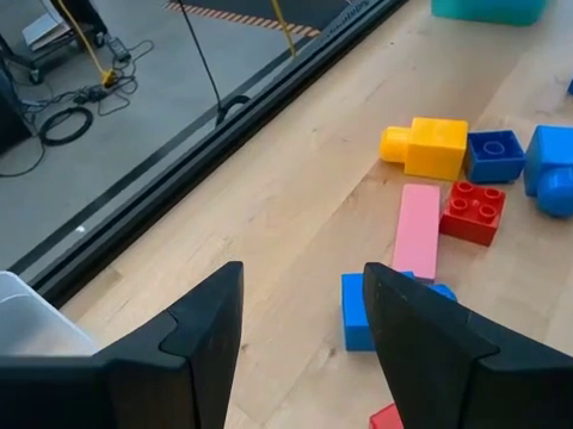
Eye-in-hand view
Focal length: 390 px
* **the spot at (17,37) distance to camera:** 255.6 centimetres
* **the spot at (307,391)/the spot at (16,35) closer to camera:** the spot at (307,391)
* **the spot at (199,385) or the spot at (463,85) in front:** the spot at (199,385)
